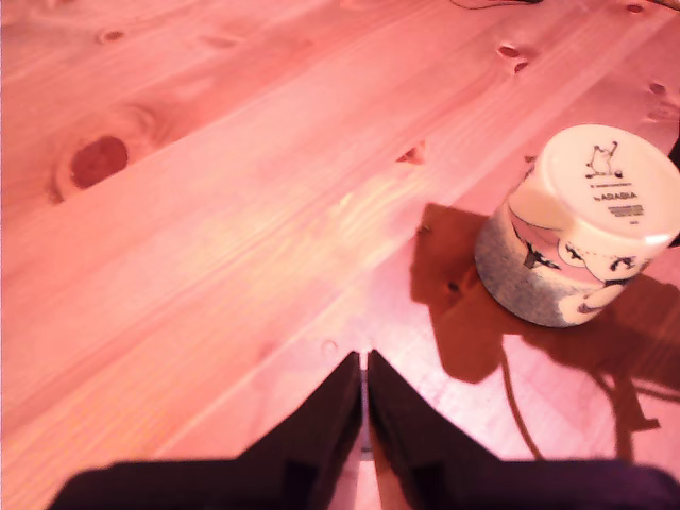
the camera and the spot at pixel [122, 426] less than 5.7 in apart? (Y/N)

N

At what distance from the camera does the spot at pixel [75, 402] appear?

The distance between the lens and the spot at pixel [75, 402] is 225 mm.

